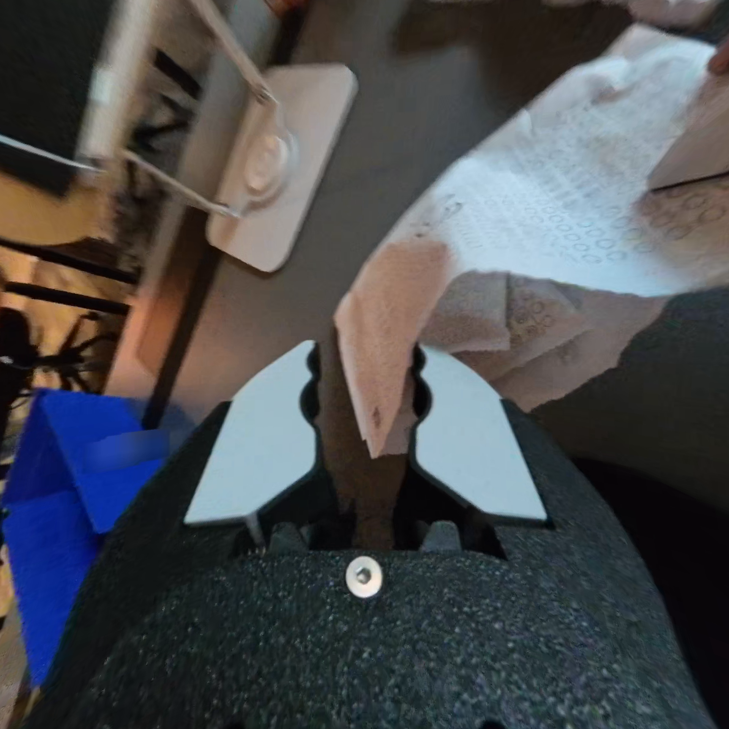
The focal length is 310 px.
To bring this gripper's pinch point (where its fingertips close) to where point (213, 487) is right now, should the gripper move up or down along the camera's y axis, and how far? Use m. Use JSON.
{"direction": "down", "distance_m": 0.036}

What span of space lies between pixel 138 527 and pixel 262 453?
27 mm

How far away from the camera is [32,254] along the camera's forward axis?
1368mm

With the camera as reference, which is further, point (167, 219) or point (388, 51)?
point (167, 219)

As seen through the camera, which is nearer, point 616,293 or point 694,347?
point 616,293

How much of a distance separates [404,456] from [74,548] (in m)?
0.528

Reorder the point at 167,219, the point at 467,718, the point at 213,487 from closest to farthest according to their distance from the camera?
the point at 467,718 < the point at 213,487 < the point at 167,219

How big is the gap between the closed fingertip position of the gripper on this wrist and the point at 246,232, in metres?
0.310

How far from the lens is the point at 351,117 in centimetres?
30.8

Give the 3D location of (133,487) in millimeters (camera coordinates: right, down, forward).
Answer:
(-267, 142, 353)

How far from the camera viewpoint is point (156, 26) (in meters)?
0.218

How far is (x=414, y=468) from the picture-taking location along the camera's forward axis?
7.2cm

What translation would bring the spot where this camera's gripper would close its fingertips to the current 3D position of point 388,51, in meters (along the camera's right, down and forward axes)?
(0.023, -0.289, 0.146)

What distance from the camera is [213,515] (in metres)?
0.063

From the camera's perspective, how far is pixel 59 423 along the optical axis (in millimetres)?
378

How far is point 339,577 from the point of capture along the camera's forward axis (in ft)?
0.163

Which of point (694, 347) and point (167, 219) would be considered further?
point (167, 219)

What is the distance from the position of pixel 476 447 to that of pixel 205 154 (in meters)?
0.550

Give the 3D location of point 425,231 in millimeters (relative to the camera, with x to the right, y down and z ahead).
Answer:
(30, -65, 150)

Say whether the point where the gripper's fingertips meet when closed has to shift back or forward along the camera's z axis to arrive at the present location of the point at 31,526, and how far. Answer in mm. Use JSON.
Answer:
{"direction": "forward", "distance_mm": 299}

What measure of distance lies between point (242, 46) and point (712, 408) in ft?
2.059

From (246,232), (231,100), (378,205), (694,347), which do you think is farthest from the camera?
(231,100)

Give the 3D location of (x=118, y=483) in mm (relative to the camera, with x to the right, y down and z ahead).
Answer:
(-279, 135, 347)

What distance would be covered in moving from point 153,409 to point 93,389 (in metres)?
2.319

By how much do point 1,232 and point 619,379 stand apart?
1.392ft

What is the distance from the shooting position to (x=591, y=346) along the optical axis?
11.0 centimetres

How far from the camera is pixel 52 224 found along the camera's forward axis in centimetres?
23.0
